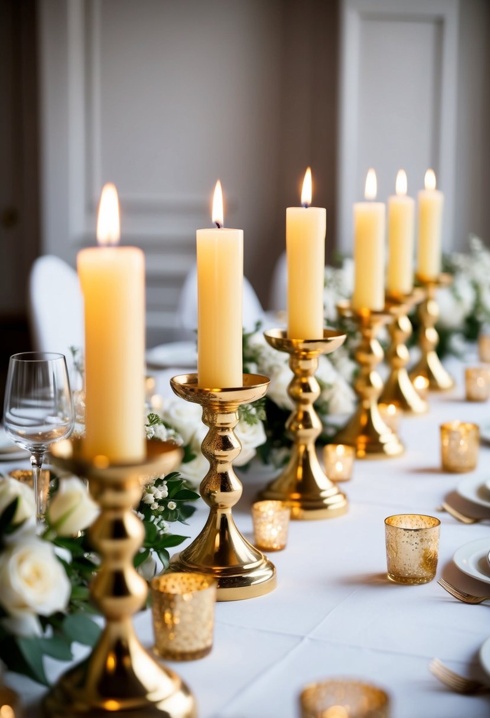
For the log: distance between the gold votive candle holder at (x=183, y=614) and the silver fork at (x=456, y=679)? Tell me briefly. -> approx 0.23 m
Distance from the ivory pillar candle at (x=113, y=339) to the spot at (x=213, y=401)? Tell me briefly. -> Looks like 0.27 m.
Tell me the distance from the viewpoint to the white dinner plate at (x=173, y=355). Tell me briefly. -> The camera is 2.50 m from the white dinner plate at (x=173, y=355).
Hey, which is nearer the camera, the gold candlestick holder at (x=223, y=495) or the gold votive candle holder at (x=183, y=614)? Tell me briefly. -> the gold votive candle holder
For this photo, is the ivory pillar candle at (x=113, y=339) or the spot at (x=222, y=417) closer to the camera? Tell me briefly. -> It's the ivory pillar candle at (x=113, y=339).
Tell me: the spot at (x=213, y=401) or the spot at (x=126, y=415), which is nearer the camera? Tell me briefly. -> The closer one is the spot at (x=126, y=415).
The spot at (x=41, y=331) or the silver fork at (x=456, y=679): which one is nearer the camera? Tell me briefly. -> The nearer one is the silver fork at (x=456, y=679).
